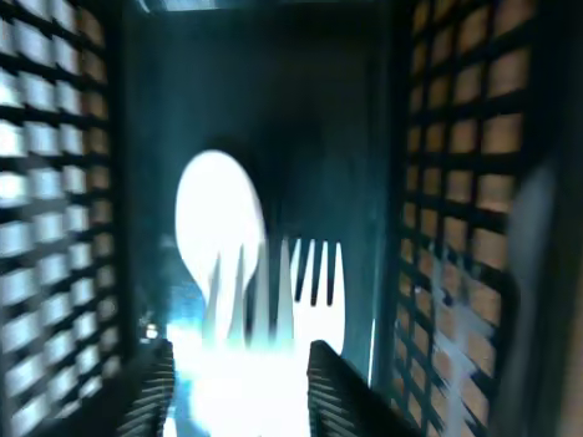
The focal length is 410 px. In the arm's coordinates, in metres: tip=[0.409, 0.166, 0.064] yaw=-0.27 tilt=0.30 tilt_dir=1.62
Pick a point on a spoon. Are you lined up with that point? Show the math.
Spoon: at (216, 213)
Spot straight below the gripper: (254, 286)
Gap right in the image ≈ -0.015 m
Gap up in the image ≈ 0.029 m
Image right, in the arm's axes = (cos(yaw), sin(yaw)) = (cos(-0.27), sin(-0.27)) = (0.964, -0.267)
Image up, in the arm's axes = (-sin(yaw), cos(yaw)) = (0.267, 0.964)
Move = gap right × image right + gap up × image up = -0.015 × (0.964, -0.267) + 0.029 × (0.267, 0.964) = (-0.007, 0.032) m
Goal = tip + move = (0.409, 0.166) + (-0.007, 0.032) = (0.402, 0.198) m
Length of the move = √((-0.007)² + 0.032²) = 0.033 m
Lined up (within 0.02 m)? 0.033 ≥ 0.02, so no
